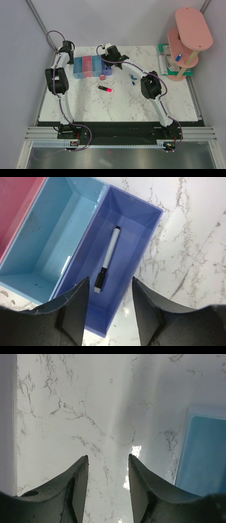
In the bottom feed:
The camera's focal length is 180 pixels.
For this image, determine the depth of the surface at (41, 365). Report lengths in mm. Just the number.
203
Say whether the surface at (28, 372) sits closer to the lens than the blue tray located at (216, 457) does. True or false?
False.
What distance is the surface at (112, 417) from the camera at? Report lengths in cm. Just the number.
19.5
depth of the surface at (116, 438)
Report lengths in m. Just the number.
0.200
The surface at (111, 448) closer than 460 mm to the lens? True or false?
True.
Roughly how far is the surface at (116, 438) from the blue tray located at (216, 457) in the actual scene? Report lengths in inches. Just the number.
4.0
